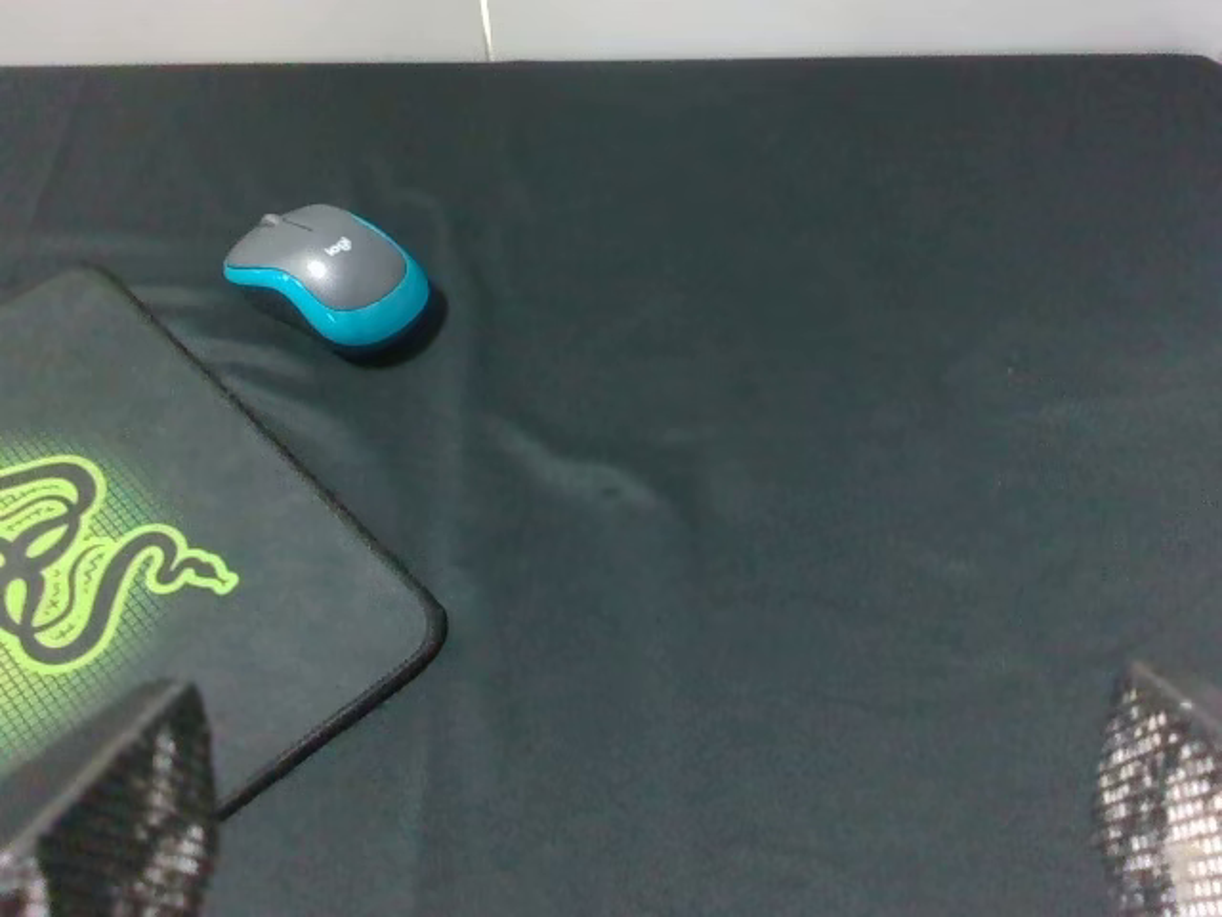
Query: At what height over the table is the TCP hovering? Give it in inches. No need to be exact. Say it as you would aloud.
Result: nine inches
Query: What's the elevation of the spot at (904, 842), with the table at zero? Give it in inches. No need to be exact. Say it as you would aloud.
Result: zero inches
